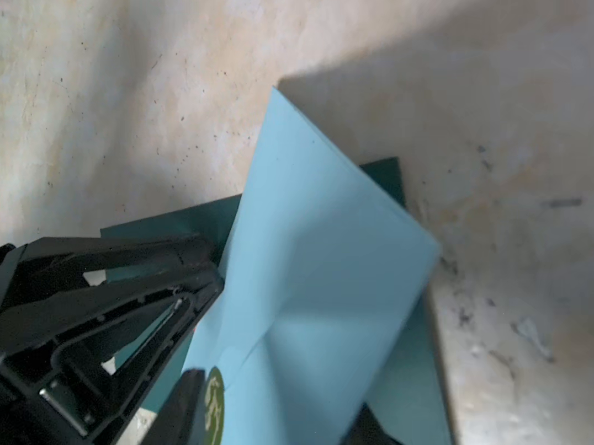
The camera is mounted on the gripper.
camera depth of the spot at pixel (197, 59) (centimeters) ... 18.0
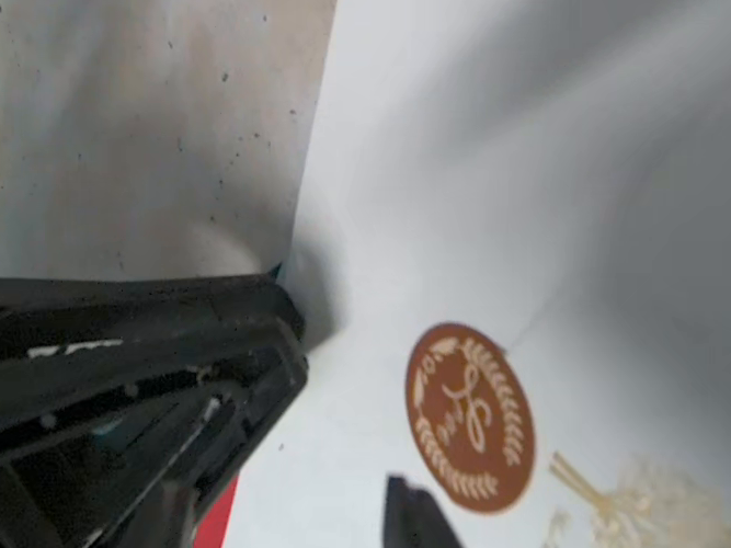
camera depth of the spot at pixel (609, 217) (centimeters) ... 12.2
